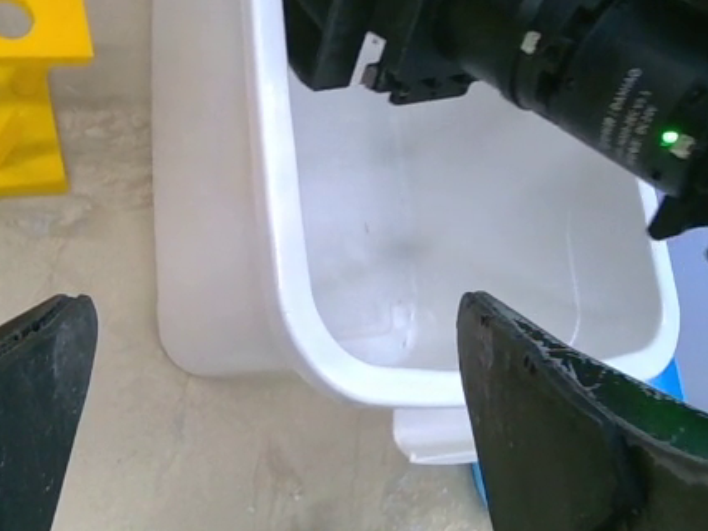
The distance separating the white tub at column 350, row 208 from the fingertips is 13.5 inches.
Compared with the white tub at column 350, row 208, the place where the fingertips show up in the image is lower.
